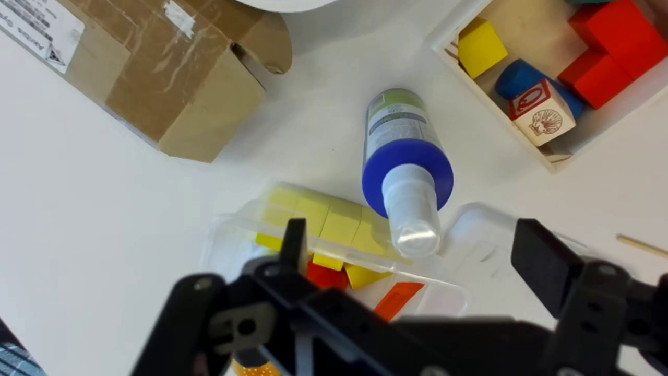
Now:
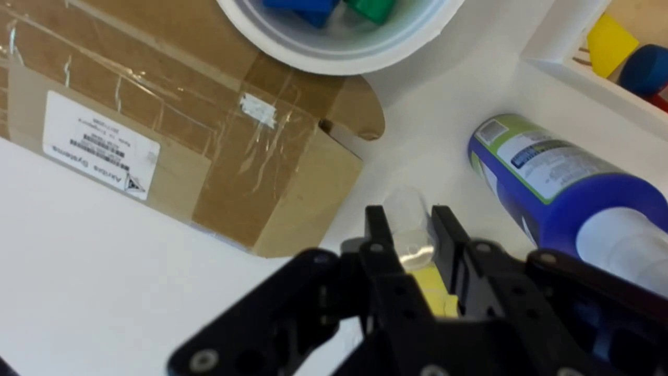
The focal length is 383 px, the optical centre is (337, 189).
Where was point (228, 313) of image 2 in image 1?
on the gripper
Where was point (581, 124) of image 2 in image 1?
[460, 112]
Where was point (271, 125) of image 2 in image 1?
[189, 35]
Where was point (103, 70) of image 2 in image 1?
out of view
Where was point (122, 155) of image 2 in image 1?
[47, 25]
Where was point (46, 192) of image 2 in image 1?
out of view
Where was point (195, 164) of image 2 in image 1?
[116, 53]
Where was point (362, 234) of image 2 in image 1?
[265, 160]
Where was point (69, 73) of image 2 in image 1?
out of view
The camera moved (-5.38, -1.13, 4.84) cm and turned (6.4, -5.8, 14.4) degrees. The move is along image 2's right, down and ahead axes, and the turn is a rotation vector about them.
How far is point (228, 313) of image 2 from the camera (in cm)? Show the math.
Match in image 1: it moves with the camera, so can't triangulate
Depth by eye ≈ 9.6 cm
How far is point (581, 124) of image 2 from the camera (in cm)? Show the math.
Match in image 1: (460, 112)
Lens distortion: small
Without the rotation = (460, 112) rotated by (-6.4, 5.8, -14.4) degrees = (482, 120)
Parallax in x = 482 − 581 = -99 px
Pixels from centre = 482 − 337 = 145 px
Depth = (focal length × move right − pixels from centre × move ahead) / parallax = (383 × (-5.38) − 145 × 4.84) / (-99) = (-2060.54 − 701.8) / (-99) = -2762.34 / (-99) = 27.9 cm
